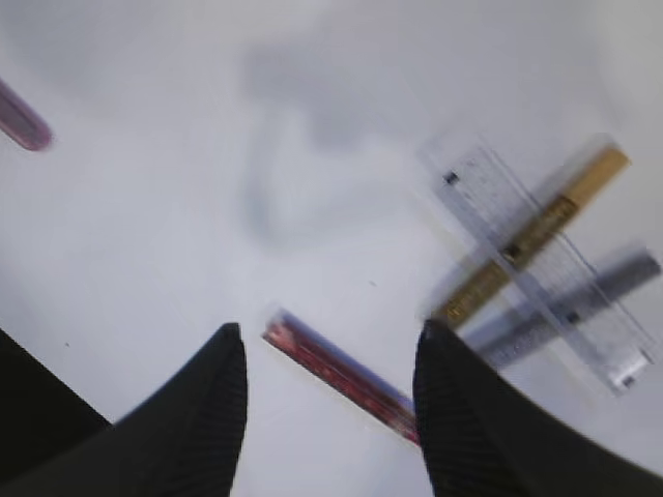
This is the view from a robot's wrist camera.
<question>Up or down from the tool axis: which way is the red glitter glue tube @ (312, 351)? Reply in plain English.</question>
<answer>In the tool frame, pointing straight at the red glitter glue tube @ (312, 351) requires the gripper to move down.</answer>
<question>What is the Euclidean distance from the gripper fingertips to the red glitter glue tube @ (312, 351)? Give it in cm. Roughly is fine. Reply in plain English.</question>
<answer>Straight-line range from the fingertips to the red glitter glue tube @ (312, 351): 15 cm.</answer>
